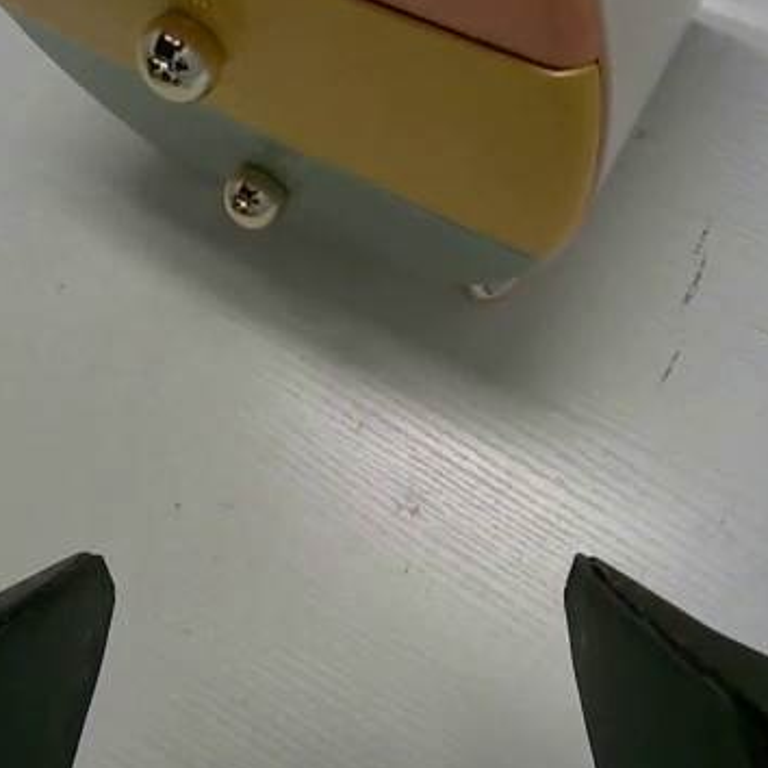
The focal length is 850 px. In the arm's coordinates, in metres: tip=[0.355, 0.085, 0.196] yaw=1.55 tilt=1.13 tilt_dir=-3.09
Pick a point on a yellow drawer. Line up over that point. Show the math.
Yellow drawer: pixel (374, 96)
Where the gripper would land: (424, 634)
Gap right in the picture ≈ -0.001 m
Gap up in the picture ≈ 0.125 m
Picture right, in the arm's axes = (cos(yaw), sin(yaw)) = (cos(1.55), sin(1.55)) = (0.021, 1.000)
Picture up, in the arm's axes = (-sin(yaw), cos(yaw)) = (-1.000, 0.021)
Move = gap right * picture right + gap up * picture up = -0.001 * (0.021, 1.000) + 0.125 * (-1.000, 0.021) = (-0.125, 0.002) m
Target = tip + move = (0.355, 0.085) + (-0.125, 0.002) = (0.230, 0.087) m
Length of the move = sqrt((-0.125)^2 + 0.002^2) = 0.125 m
Lined up to begin with (within 0.02 m)? 0.125 >= 0.02, so no
